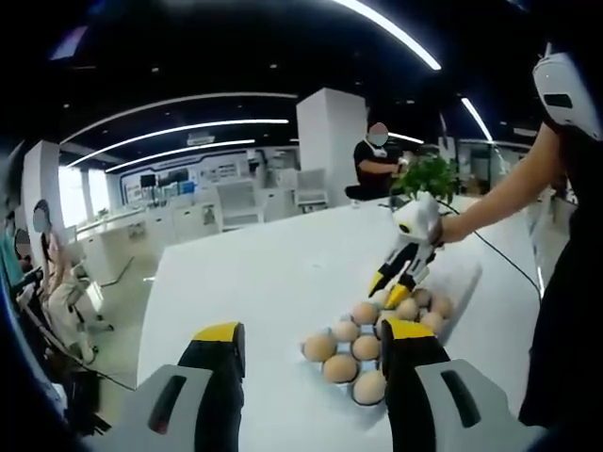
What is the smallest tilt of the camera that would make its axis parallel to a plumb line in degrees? 73
